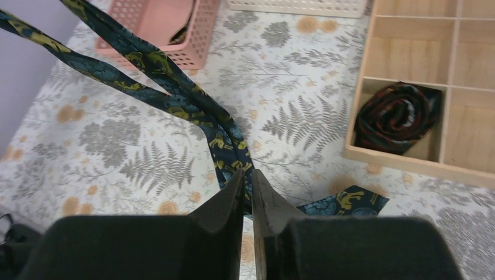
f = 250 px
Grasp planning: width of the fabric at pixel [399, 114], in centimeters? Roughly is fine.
9 centimetres.

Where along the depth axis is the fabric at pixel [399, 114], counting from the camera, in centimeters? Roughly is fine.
31 centimetres.

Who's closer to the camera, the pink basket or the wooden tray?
The wooden tray.

